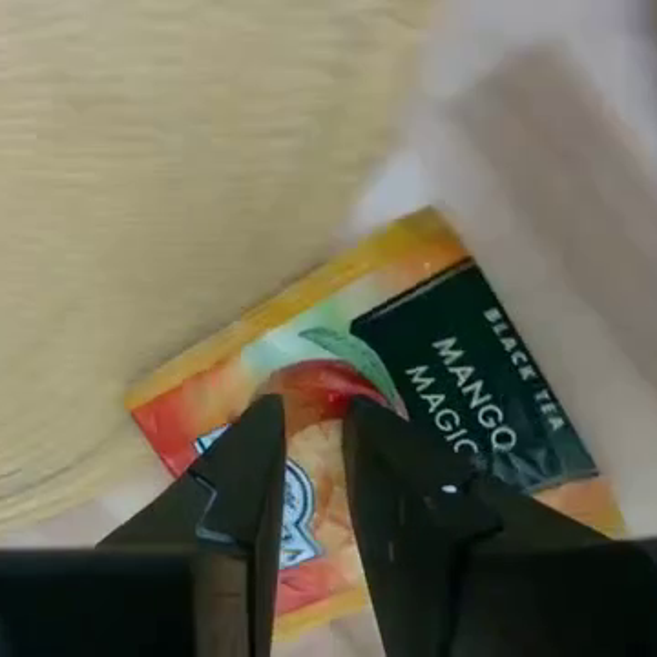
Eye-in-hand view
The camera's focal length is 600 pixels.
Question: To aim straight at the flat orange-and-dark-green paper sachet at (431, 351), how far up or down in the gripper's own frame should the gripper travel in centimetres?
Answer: Up 1.6 cm

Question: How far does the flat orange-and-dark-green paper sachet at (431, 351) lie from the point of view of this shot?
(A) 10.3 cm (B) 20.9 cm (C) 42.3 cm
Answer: A

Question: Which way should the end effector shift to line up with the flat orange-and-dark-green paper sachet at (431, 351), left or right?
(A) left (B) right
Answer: B

